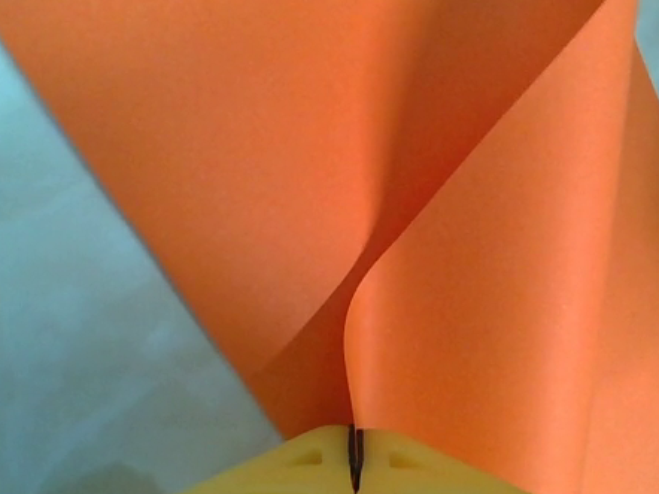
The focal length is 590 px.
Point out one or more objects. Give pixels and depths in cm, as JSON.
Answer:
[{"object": "paper", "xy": [512, 79], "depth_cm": 10.0}]

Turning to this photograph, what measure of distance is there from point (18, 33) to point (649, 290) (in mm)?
120

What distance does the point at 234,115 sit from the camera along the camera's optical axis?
87 millimetres

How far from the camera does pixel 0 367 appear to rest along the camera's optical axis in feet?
0.258

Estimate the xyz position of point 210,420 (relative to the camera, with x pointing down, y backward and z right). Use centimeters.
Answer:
(2.6, -8.9, -1.8)

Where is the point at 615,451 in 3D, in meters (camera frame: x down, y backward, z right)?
(0.042, -0.119, 0.059)

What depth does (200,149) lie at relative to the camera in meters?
0.085

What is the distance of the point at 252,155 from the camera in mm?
88

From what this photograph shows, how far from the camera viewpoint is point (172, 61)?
3.28 inches

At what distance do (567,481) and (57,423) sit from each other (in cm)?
8.9

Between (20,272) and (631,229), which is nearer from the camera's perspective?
(20,272)

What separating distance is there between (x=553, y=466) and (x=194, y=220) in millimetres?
78

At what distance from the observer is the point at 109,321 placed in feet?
0.272

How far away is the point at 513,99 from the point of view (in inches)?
3.95

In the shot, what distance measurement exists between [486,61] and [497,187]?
22mm

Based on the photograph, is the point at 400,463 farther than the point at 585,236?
No

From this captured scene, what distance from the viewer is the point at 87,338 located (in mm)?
82
